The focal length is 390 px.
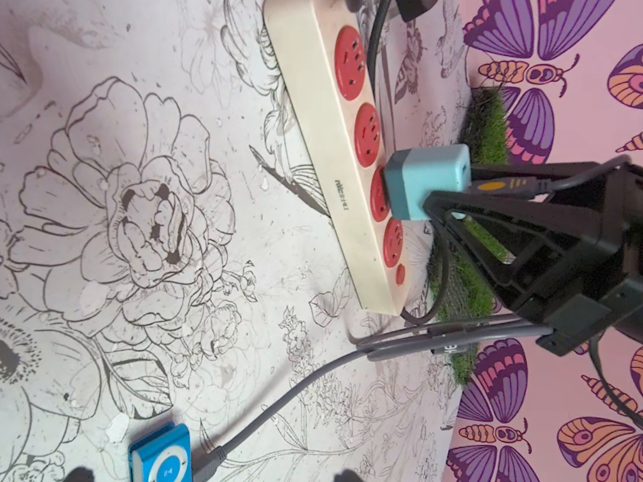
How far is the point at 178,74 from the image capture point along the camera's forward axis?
17.0 cm

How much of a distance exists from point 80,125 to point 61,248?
0.043 metres

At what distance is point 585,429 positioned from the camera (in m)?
0.748

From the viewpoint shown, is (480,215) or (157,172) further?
(480,215)

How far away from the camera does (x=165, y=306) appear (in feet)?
0.562

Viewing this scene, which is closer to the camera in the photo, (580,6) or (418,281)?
(418,281)

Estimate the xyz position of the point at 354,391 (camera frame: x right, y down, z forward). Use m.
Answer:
(0.026, 0.128, 0.369)

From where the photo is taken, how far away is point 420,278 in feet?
1.671

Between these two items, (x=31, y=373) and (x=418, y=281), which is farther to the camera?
(x=418, y=281)

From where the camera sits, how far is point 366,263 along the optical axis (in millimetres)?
327

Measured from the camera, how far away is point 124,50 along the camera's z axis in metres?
0.146

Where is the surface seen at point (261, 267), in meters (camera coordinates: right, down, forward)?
(-0.037, 0.015, 0.233)

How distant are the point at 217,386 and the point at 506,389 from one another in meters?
0.740

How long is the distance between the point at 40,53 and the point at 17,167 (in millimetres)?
37

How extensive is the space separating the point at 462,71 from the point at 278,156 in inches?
16.12

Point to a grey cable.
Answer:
[282,405]

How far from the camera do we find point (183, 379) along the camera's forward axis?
0.183m

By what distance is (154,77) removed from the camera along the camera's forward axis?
0.159 metres
